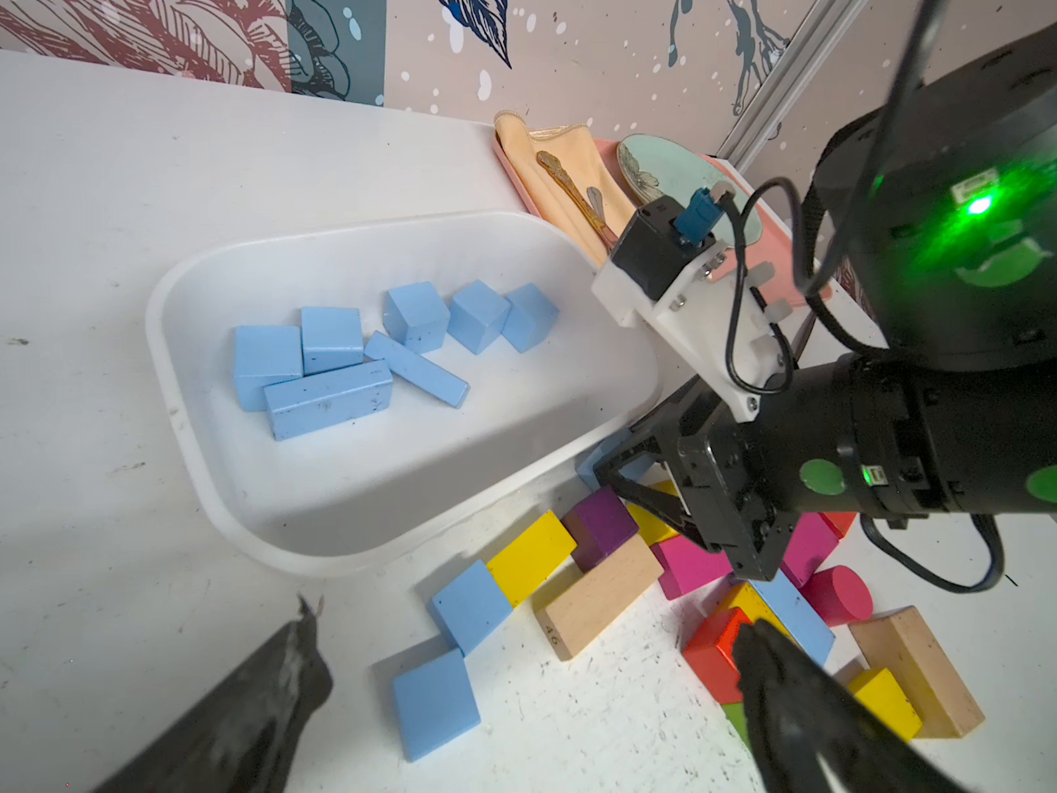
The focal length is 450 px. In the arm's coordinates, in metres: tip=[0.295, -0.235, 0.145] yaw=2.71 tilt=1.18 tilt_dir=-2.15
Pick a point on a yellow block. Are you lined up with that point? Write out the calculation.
Yellow block: pixel (520, 568)
Where the gripper would land, going straight down: (423, 704)
Error right in the picture ~ 0.042 m
Error up in the picture ~ 0.055 m
Picture right, in the arm's axes = (cos(yaw), sin(yaw)) = (cos(2.71), sin(2.71)) = (-0.908, 0.418)
Picture up, in the arm's axes = (-sin(yaw), cos(yaw)) = (-0.418, -0.908)
Move = error right * picture right + error up * picture up = 0.042 * (-0.908, 0.418) + 0.055 * (-0.418, -0.908) = (-0.061, -0.032) m
New position = tip + move = (0.295, -0.235) + (-0.061, -0.032) = (0.234, -0.267) m
Distance to move = sqrt((-0.061)**2 + (-0.032)**2) = 0.069 m
Lined up (within 0.02 m)? 0.069 >= 0.02, so no
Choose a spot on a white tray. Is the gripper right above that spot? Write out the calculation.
White tray: pixel (326, 502)
Where the gripper would land, going straight down: (423, 704)
Error right in the picture ~ -0.058 m
Error up in the picture ~ 0.079 m
Picture right, in the arm's axes = (cos(yaw), sin(yaw)) = (cos(2.71), sin(2.71)) = (-0.908, 0.418)
Picture up, in the arm's axes = (-sin(yaw), cos(yaw)) = (-0.418, -0.908)
Move = error right * picture right + error up * picture up = -0.058 * (-0.908, 0.418) + 0.079 * (-0.418, -0.908) = (0.020, -0.096) m
New position = tip + move = (0.295, -0.235) + (0.020, -0.096) = (0.315, -0.331) m
Distance to move = sqrt(0.020**2 + (-0.096)**2) = 0.098 m
Lined up (within 0.02 m)? 0.098 >= 0.02, so no
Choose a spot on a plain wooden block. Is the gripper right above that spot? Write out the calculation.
Plain wooden block: pixel (898, 642)
Where the gripper would land, going straight down: (423, 704)
Error right in the picture ~ 0.278 m
Error up in the picture ~ 0.037 m
Picture right, in the arm's axes = (cos(yaw), sin(yaw)) = (cos(2.71), sin(2.71)) = (-0.908, 0.418)
Picture up, in the arm's axes = (-sin(yaw), cos(yaw)) = (-0.418, -0.908)
Move = error right * picture right + error up * picture up = 0.278 * (-0.908, 0.418) + 0.037 * (-0.418, -0.908) = (-0.268, 0.083) m
New position = tip + move = (0.295, -0.235) + (-0.268, 0.083) = (0.027, -0.152) m
Distance to move = sqrt((-0.268)**2 + 0.083**2) = 0.281 m
Lined up (within 0.02 m)? 0.281 >= 0.02, so no
